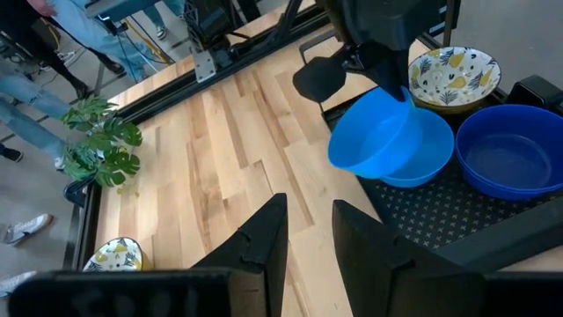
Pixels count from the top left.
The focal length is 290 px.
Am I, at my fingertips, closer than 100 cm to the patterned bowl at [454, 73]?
yes
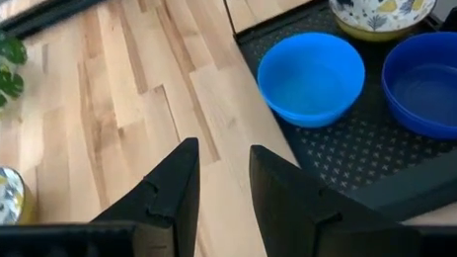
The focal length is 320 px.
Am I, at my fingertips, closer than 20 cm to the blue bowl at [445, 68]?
no
